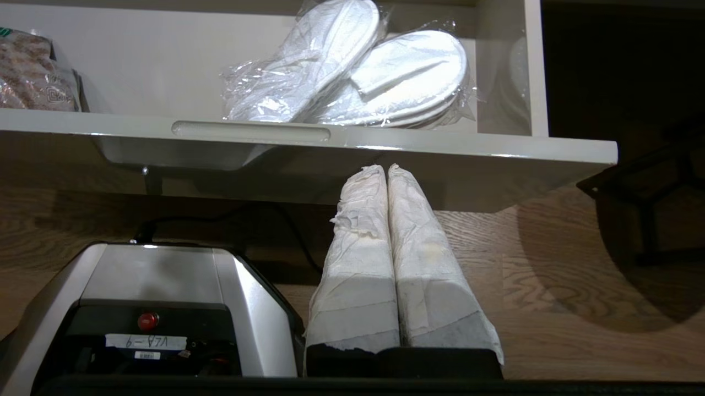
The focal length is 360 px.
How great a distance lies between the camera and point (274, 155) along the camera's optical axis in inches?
11.55

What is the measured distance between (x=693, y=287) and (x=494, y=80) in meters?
0.89

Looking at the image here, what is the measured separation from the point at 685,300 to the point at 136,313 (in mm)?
1219

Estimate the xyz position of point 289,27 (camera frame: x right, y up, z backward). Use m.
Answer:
(-0.097, 0.258, -0.524)

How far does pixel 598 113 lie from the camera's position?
0.92 meters

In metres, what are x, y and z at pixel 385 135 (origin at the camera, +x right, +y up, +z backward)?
(0.024, 0.050, -0.270)

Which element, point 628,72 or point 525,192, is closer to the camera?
point 525,192

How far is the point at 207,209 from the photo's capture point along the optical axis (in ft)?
2.82

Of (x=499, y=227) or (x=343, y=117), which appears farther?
(x=499, y=227)

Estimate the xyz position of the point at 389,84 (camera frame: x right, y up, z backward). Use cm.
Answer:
(4.5, 14.7, -44.9)

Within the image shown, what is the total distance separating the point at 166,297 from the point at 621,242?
1005 mm

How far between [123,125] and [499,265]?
2.584 ft

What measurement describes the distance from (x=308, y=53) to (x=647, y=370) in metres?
1.03

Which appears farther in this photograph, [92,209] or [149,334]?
[92,209]

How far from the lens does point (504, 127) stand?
0.40m

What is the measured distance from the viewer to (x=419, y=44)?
0.46 metres

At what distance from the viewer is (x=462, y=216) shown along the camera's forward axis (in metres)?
0.86

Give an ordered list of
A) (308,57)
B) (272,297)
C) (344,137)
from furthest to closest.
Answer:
(272,297) → (308,57) → (344,137)

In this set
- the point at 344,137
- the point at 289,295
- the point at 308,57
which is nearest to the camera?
the point at 344,137

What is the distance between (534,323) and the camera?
0.80 m

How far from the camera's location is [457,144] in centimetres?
26.9

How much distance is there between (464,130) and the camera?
48.6cm

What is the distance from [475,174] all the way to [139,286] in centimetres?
55.6
